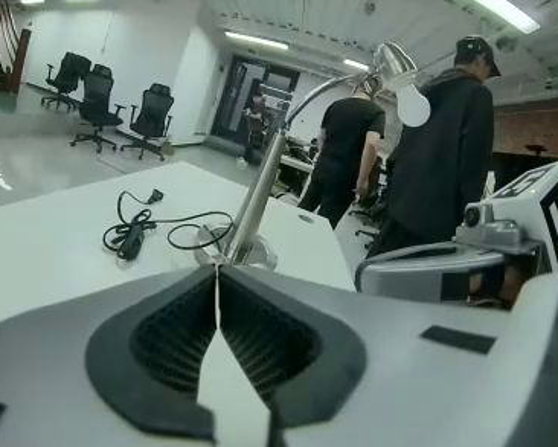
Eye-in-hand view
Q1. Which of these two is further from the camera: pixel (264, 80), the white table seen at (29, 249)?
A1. pixel (264, 80)

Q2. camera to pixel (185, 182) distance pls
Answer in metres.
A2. 0.656 m

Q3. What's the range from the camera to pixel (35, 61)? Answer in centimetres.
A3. 231.8 cm

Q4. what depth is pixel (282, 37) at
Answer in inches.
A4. 127.1 in

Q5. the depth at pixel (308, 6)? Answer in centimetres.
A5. 237.3 cm

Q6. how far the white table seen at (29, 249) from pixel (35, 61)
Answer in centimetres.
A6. 628.4 cm

